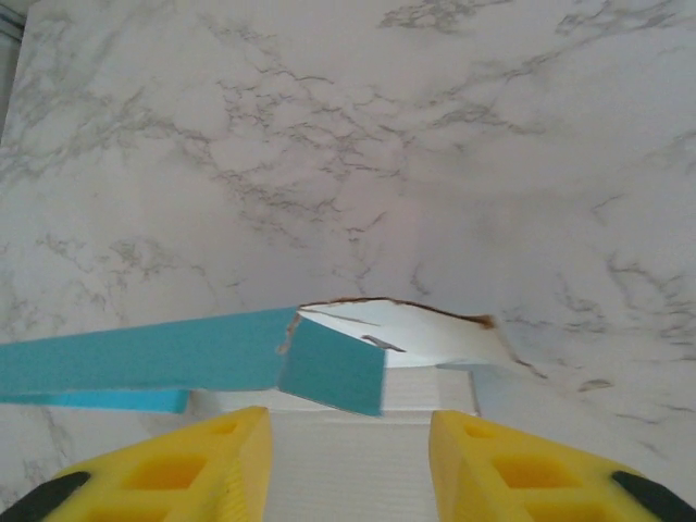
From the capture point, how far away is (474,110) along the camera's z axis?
0.25m

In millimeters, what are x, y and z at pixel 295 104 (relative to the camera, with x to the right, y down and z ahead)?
(-40, -120, 322)

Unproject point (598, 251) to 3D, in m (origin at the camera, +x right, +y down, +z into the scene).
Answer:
(0.125, -0.006, 0.211)

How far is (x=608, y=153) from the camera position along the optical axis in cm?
21.6

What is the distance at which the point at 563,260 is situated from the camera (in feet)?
0.72

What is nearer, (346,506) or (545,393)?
(545,393)

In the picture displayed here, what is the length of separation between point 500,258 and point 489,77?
0.11 meters

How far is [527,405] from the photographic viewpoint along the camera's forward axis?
0.22 meters

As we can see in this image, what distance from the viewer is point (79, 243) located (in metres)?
0.43

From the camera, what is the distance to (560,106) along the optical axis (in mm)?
230

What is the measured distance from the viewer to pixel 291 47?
333mm

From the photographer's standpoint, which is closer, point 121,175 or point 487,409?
point 487,409

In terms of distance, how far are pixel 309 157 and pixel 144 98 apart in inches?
8.77

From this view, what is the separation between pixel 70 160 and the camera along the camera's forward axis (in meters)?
0.47

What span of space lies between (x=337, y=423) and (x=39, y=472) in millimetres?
335

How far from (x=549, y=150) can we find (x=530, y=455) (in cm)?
20.1

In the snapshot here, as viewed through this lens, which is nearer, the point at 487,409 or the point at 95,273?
the point at 487,409
